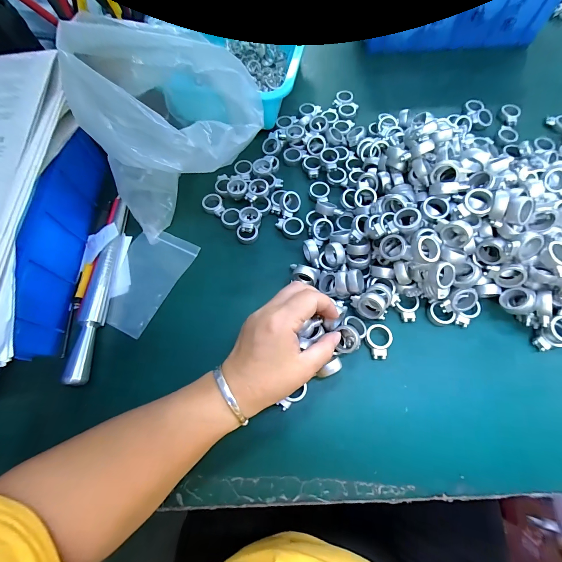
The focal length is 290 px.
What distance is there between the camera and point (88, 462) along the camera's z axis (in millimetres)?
213

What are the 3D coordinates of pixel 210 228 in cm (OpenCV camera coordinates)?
(-8.7, -6.6, 36.6)

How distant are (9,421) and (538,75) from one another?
0.842 meters

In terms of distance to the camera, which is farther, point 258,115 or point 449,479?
point 258,115

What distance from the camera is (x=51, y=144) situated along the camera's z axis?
0.275 meters

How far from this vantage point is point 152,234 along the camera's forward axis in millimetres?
354

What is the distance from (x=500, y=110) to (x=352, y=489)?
0.533 m

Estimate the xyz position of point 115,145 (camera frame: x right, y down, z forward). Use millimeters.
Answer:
(-151, -124, 268)

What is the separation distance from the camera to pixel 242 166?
0.396m

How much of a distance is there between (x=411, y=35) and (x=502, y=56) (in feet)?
0.508

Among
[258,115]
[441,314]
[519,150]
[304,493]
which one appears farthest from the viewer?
[519,150]

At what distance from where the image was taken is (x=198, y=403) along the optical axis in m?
0.231

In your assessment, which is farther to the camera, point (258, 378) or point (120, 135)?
point (120, 135)

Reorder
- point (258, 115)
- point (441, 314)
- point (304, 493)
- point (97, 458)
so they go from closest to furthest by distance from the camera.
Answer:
point (97, 458), point (304, 493), point (441, 314), point (258, 115)

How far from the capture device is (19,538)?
0.164 metres

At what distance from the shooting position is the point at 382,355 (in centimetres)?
29.2

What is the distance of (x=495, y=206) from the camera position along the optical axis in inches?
10.58

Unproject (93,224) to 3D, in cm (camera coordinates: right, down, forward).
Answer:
(-23.8, -7.2, 37.3)

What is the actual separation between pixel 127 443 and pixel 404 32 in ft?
2.157

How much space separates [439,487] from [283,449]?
5.40 inches

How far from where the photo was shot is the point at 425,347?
0.985 ft

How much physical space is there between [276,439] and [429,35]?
24.64 inches
